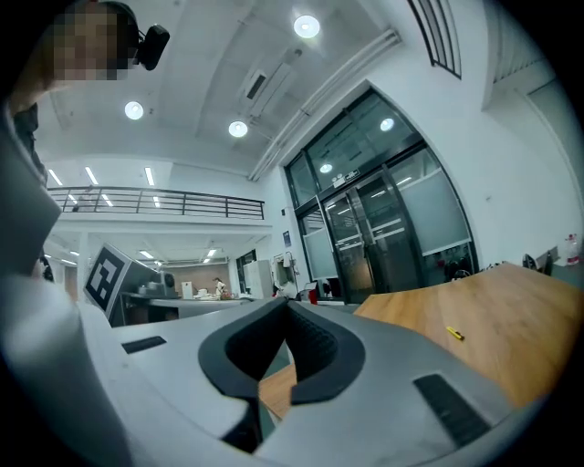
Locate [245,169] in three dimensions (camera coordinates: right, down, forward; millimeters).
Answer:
(-1602, -2335, 4790)

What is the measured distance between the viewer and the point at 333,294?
3085 millimetres

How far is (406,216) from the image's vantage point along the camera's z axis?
1.864 meters

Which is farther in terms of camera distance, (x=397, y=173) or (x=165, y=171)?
(x=165, y=171)

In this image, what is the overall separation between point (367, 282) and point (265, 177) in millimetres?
4494

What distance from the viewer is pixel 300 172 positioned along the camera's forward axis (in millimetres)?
3987

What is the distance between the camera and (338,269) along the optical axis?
9.413 ft

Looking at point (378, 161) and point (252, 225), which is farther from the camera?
point (252, 225)

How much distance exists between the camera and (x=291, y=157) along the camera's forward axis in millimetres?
4045

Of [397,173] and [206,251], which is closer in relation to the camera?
[397,173]

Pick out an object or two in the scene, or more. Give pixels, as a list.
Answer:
- knife [454,333]

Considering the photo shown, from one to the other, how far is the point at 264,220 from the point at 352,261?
2933 millimetres

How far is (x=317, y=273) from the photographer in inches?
136.90

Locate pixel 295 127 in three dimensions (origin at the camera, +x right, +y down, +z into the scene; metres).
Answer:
(0.201, -2.829, 3.215)

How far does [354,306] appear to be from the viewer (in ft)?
8.125

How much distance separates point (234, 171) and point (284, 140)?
208.4cm

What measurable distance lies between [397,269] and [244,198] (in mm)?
4543

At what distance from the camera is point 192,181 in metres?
3.592
